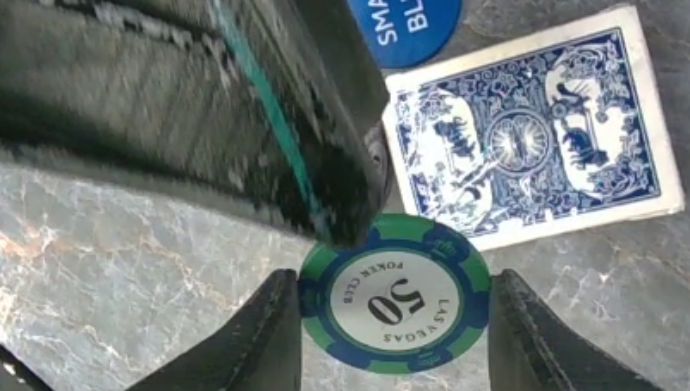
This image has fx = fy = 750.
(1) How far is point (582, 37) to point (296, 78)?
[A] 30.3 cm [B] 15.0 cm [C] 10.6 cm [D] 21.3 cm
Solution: B
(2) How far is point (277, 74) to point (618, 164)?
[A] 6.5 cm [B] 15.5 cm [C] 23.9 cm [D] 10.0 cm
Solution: B
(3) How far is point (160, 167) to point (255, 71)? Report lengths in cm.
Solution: 2.1 cm.
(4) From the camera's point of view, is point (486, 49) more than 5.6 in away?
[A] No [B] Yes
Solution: B
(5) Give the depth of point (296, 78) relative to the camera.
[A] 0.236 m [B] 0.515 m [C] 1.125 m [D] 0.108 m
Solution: D
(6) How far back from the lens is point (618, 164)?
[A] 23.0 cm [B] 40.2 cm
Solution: A
